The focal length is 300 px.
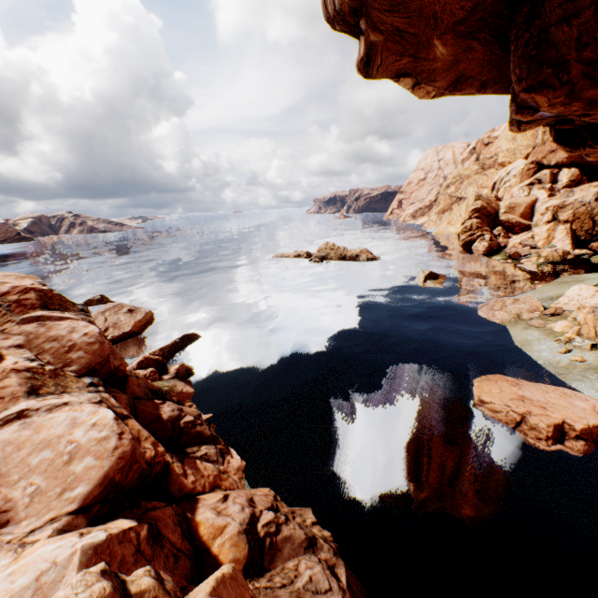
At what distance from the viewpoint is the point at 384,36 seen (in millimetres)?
19375

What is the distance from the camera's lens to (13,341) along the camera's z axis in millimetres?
8164

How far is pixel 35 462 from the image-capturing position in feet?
17.1

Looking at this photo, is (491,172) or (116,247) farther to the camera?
(116,247)

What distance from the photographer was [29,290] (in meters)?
9.48

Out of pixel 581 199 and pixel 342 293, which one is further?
pixel 581 199

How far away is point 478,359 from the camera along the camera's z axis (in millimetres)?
16016

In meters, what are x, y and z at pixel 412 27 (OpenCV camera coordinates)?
(6.84, -16.35, 18.02)

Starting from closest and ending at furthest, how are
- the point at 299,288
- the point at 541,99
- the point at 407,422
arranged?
1. the point at 407,422
2. the point at 541,99
3. the point at 299,288

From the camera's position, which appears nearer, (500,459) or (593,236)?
(500,459)

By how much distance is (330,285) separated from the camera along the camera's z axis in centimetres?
3161

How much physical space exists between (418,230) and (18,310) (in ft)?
267

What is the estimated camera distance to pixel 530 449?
33.7 ft

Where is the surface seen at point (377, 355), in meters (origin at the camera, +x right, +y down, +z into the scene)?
(4.43, 3.21, 16.98)

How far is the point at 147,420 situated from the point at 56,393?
143 inches

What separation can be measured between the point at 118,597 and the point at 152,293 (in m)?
32.9

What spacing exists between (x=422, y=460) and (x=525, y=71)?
19498mm

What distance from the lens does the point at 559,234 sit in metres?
36.9

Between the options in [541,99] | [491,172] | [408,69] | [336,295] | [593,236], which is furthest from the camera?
[491,172]

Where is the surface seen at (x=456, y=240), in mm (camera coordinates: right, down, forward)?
(30014, -11133, 57000)

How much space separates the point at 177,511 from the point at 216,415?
673 centimetres

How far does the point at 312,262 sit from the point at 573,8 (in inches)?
1331

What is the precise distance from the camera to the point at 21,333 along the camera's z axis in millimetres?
8445
